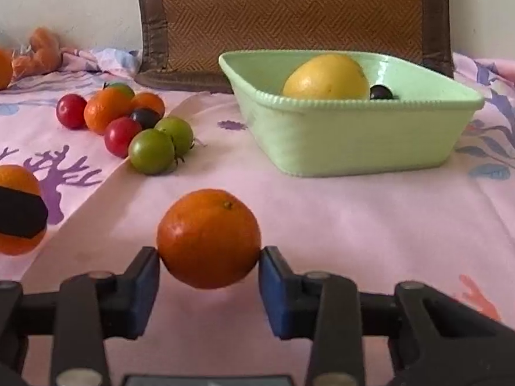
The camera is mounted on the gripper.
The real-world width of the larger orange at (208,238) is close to 3.3 cm.
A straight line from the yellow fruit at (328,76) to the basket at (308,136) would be 6.3 cm long.
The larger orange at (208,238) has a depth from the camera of 13.2 cm.
